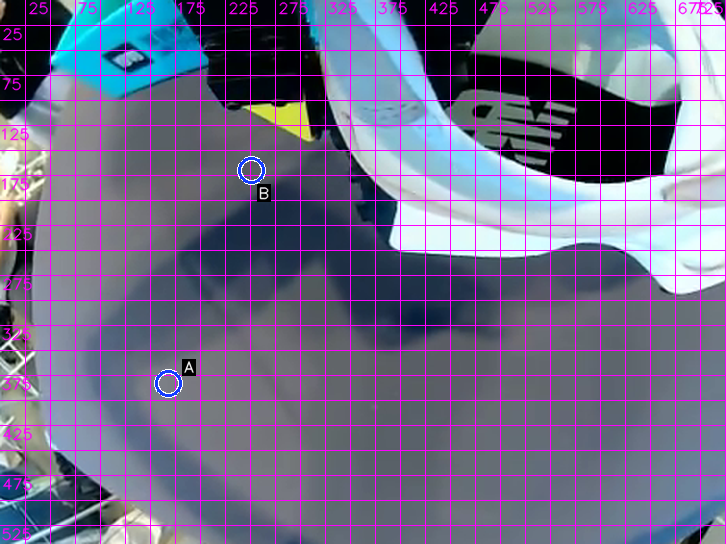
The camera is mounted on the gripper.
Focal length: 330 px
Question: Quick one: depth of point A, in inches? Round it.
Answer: 12 inches

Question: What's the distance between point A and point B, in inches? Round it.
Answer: 10 inches

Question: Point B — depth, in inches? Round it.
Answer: 12 inches

